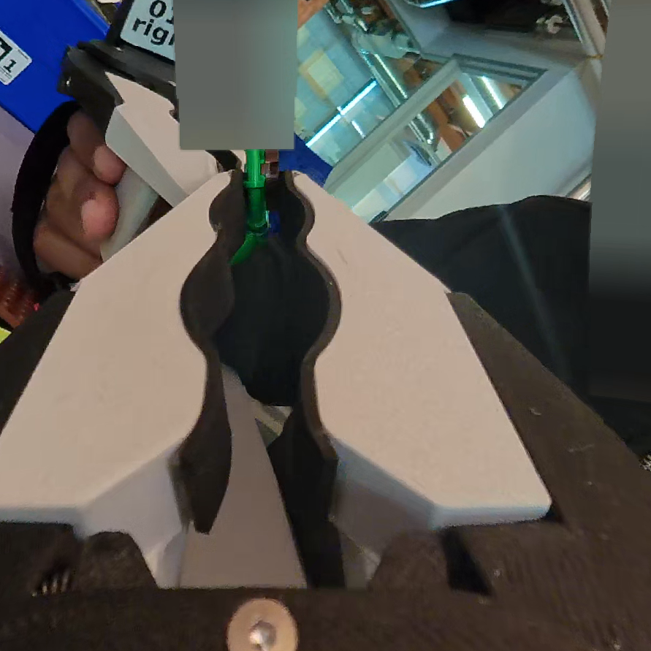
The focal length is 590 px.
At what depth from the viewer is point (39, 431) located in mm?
72

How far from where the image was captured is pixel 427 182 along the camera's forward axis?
3379 millimetres

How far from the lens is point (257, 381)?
47.3 centimetres

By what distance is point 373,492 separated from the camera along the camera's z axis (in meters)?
0.07

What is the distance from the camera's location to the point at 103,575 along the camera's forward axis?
60 mm

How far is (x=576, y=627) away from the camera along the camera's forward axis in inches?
2.44

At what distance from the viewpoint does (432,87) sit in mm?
4126

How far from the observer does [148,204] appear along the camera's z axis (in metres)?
0.19
